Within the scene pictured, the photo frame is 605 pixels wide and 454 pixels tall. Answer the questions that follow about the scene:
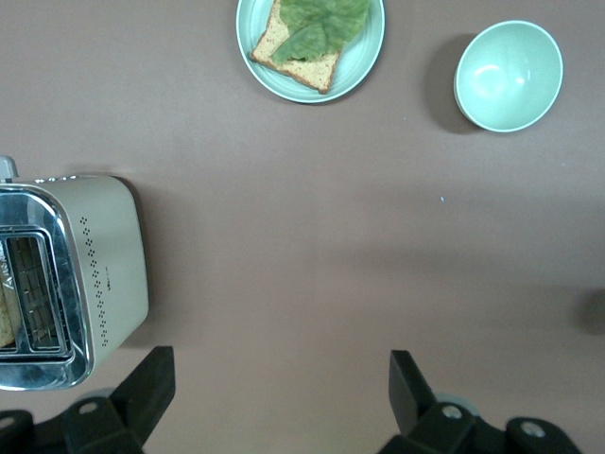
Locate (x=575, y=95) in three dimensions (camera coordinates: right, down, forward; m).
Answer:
(0.387, -0.195, 0.521)

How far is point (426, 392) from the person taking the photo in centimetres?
11.7

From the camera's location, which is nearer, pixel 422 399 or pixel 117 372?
pixel 422 399

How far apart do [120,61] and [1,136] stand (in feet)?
0.73

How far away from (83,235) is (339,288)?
0.37 meters

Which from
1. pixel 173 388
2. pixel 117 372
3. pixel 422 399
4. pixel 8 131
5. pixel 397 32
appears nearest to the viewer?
pixel 422 399

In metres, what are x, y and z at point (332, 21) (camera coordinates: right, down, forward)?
(0.035, -0.277, 0.480)

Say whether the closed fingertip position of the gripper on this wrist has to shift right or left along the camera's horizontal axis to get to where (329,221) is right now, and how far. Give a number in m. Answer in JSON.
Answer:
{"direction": "right", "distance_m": 0.047}

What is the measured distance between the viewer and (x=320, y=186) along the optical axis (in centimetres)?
55.8

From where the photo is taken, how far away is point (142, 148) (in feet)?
1.81

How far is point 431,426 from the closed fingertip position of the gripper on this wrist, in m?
0.08

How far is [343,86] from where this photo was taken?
1.679 feet

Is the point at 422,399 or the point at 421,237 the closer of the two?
the point at 422,399

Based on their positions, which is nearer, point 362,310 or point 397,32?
point 397,32

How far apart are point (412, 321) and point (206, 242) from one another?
359 millimetres

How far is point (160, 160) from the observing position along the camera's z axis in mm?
555

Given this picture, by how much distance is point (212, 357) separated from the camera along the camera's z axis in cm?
62.6

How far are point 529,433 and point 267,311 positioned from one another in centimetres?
53.3

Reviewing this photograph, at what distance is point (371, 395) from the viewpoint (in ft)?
2.08

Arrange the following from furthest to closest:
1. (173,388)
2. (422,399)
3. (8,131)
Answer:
1. (8,131)
2. (173,388)
3. (422,399)

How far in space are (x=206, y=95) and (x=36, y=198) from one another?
10.24 inches

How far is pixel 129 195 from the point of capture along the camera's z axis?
0.54m

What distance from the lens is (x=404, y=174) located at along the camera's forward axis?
0.55 metres

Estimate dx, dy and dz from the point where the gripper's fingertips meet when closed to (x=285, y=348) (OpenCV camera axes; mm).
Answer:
(-24, 136, 455)

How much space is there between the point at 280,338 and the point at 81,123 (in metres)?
0.46

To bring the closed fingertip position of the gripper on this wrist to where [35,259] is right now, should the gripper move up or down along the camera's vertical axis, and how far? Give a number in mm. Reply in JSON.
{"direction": "up", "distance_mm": 28}

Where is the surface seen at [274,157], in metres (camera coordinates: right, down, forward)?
(-0.046, -0.111, 0.551)
